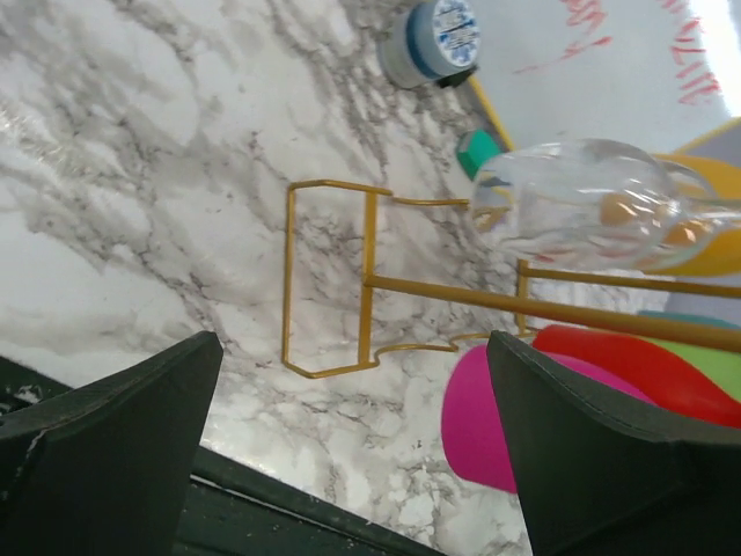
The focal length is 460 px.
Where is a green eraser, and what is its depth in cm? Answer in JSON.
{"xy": [477, 147], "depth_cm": 49.4}
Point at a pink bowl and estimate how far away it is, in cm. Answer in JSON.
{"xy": [475, 445], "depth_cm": 23.6}
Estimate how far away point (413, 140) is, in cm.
46.0
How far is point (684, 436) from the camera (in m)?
0.063
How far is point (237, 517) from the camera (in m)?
0.375
